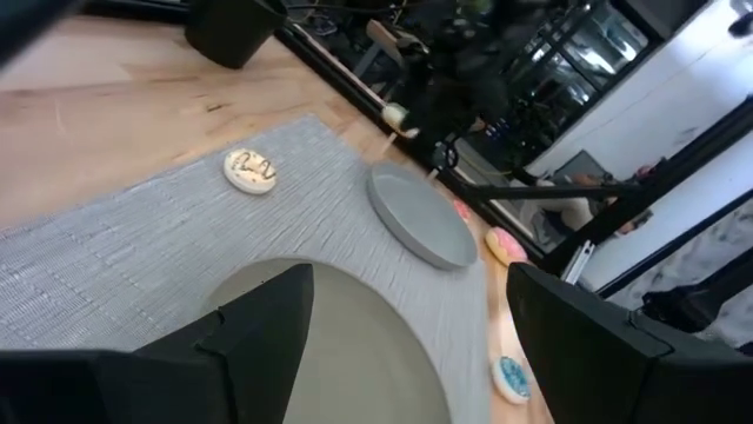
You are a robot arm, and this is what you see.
Taking the white-iced sprinkled donut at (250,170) as reference, does the plate at (367,381) lie to the right or left of it in the picture?
(A) right
(B) left
=> (A) right
Quick check: is the white-iced sprinkled donut more than 2 cm wide?
(A) No
(B) Yes
=> (B) Yes
With the plate at (367,381) as the reference, is the white-iced sprinkled donut down or up on screen?
(A) up
(B) down
=> (A) up
